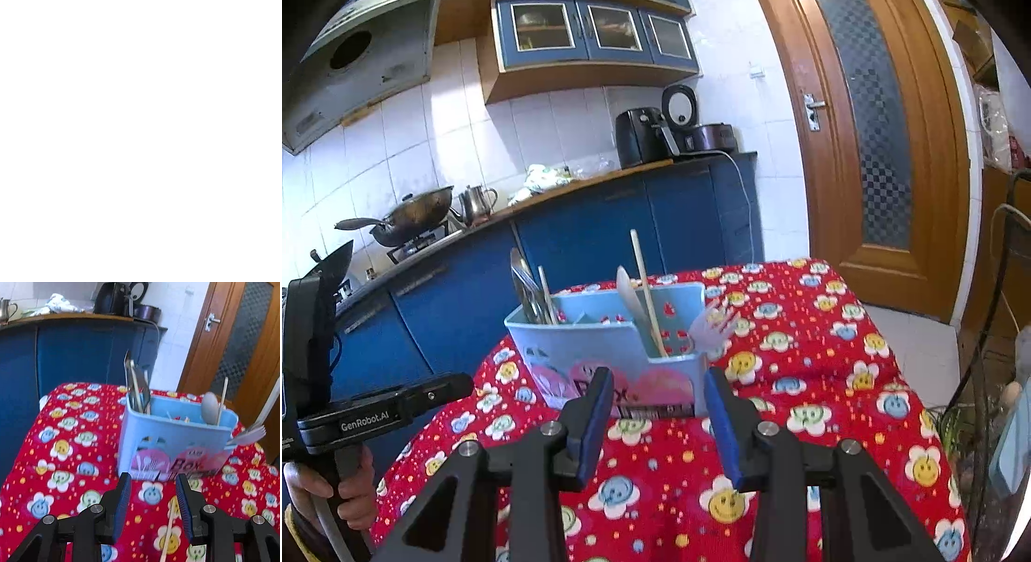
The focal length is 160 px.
### Tell me if the spot at pixel <112, 344> is beyond 77 inches from the camera.
a. Yes
b. No
b

### How much distance separates the camera from the plastic fork near <249, 434>?
a. 5.4 inches
b. 8.7 inches
b

### Looking at this photo, is the red flowered cloth near <72, 455> or the spot at pixel <65, 418> farther from where the picture was taken?
a. the red flowered cloth near <72, 455>
b. the spot at pixel <65, 418>
b

### What's the range from the camera to the loose chopstick near <164, 548>?
a. 12.4 inches
b. 6.0 inches
b

### Report the point-to-point distance between the plastic fork near <249, 434> and the loose chopstick near <164, 548>.
a. 5.6 inches
b. 8.3 inches
b

